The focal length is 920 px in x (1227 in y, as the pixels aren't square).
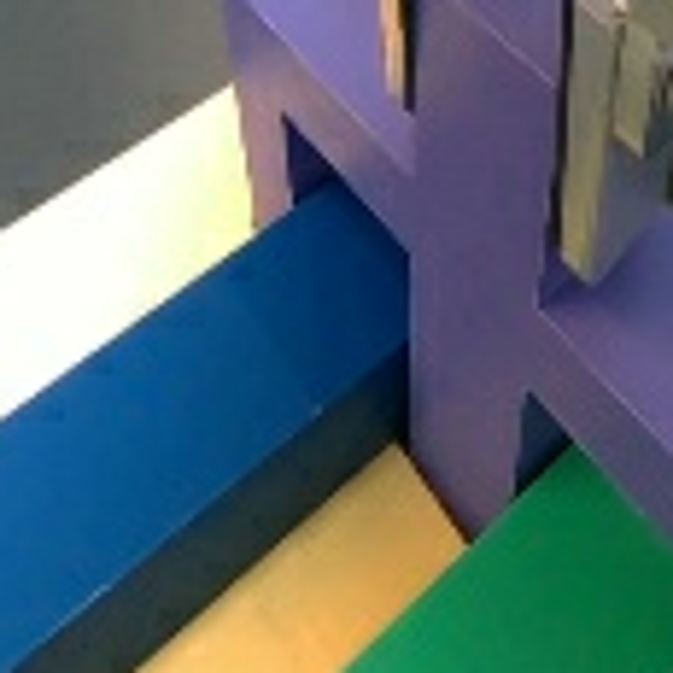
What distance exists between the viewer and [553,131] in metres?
0.121

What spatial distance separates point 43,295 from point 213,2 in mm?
157

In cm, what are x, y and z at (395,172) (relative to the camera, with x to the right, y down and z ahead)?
(1.1, -2.2, 16.2)

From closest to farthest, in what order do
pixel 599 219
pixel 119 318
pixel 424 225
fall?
1. pixel 599 219
2. pixel 424 225
3. pixel 119 318

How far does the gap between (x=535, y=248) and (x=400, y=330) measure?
0.194ft

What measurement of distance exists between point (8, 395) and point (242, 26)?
0.088m

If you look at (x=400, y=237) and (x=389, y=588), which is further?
(x=389, y=588)

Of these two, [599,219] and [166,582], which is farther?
[166,582]

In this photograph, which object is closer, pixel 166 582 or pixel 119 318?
pixel 166 582

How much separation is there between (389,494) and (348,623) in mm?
24

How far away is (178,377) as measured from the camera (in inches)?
7.47

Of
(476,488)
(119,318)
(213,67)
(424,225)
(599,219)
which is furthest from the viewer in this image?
(213,67)

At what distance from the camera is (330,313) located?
195mm

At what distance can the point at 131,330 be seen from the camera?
195mm

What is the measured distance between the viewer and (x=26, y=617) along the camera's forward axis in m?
0.169

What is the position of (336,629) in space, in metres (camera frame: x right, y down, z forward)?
(0.000, 0.046, 0.192)

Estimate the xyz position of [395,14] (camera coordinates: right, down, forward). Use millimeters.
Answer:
(9, -37, 140)

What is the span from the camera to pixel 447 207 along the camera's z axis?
152 millimetres

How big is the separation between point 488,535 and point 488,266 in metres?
0.042

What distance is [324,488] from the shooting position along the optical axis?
20.2cm

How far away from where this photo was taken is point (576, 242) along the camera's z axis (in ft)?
0.417

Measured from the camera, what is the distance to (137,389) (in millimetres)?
189

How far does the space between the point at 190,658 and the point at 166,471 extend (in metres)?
0.032
